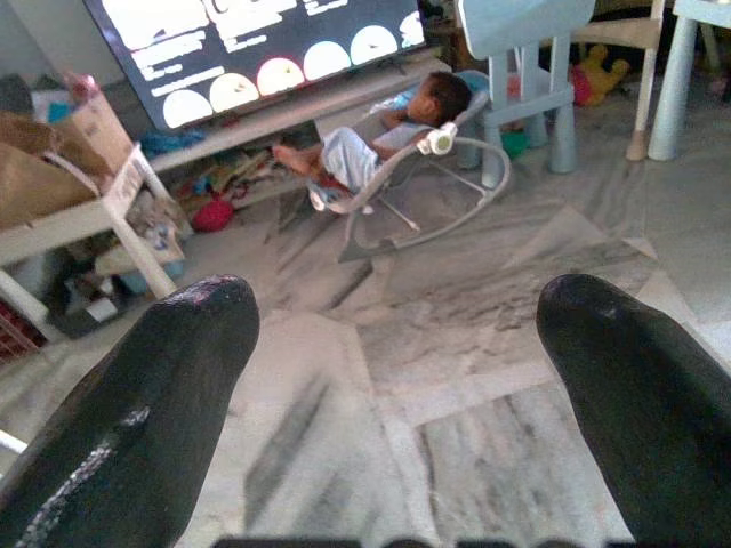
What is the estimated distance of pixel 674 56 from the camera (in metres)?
1.187

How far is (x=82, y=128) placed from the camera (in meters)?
1.321

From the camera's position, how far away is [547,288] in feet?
0.342

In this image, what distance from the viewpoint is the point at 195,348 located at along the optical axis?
0.073 m

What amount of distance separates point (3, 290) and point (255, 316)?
64.75 inches

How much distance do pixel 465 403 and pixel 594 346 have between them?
89.7cm

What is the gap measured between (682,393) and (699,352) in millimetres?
10

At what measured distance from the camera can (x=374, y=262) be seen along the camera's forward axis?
4.427ft

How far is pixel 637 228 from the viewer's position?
1169mm

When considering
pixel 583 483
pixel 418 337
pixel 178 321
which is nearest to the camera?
pixel 178 321

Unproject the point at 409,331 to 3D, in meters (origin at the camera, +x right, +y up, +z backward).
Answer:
(0.096, -0.136, -1.110)

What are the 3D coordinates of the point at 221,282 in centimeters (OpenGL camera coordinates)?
(-3.0, -0.2, -9.3)

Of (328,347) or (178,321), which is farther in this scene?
(328,347)

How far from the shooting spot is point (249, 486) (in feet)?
3.014

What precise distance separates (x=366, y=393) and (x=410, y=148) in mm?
643

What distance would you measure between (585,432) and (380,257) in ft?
4.175

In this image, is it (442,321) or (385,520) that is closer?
(385,520)

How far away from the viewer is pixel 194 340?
0.073m

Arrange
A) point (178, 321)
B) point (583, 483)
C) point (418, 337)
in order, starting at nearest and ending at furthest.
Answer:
point (178, 321) < point (583, 483) < point (418, 337)

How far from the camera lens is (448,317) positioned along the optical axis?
1.111 metres

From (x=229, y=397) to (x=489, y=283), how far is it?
1118 mm

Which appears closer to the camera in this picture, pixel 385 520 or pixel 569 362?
pixel 569 362

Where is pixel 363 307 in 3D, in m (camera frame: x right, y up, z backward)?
(-0.014, -0.086, -1.219)
